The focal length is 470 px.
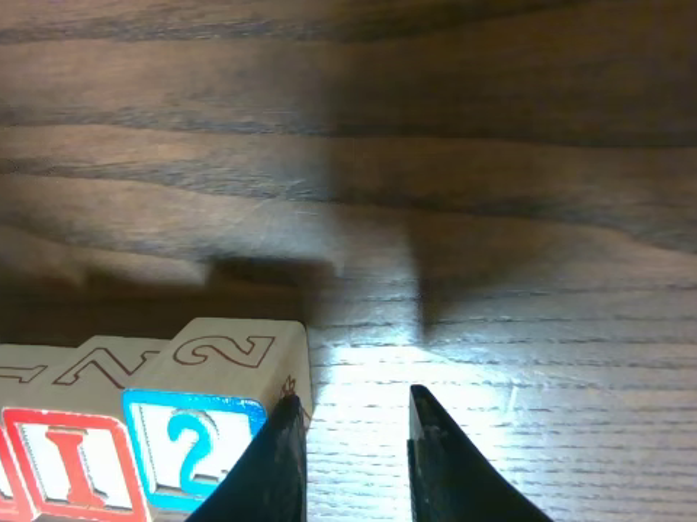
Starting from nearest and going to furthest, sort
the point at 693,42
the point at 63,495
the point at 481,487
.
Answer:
the point at 481,487
the point at 693,42
the point at 63,495

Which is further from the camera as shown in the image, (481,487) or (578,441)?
(578,441)

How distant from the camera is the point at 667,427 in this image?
0.345 feet

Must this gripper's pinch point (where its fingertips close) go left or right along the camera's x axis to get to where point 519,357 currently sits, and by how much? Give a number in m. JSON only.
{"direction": "right", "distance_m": 0.040}

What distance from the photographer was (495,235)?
9.7cm

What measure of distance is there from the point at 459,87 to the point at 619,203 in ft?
0.124

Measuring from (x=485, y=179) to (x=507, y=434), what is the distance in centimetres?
6.2

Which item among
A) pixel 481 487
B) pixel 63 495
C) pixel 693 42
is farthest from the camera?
pixel 63 495

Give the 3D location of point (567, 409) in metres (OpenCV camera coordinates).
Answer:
(0.050, 0.034, 0.108)

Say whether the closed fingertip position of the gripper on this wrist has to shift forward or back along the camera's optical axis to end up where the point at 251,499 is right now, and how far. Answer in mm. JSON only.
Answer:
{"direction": "back", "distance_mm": 36}

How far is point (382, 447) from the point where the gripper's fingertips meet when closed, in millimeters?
30

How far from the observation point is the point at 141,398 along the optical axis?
0.088m

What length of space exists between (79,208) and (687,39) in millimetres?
128

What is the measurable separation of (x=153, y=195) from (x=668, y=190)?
0.347ft

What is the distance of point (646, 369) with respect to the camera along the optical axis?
0.101 m

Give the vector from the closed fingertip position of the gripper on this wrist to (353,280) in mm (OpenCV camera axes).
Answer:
(3, -30, 10)

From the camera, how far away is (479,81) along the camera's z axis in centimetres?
8.7

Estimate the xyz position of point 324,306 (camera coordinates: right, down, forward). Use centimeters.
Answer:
(-0.6, 1.1, 10.9)

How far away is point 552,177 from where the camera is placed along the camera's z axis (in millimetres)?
91

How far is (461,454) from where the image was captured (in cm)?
6.7

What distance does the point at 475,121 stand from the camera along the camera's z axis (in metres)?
0.090

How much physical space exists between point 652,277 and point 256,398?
0.265ft

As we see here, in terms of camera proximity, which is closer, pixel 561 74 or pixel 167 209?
pixel 561 74

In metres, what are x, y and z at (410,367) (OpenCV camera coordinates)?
(0.014, 0.025, 0.111)

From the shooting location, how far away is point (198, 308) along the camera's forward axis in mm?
115

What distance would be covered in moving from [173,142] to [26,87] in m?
0.036

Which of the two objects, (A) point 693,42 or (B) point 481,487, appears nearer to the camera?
(B) point 481,487
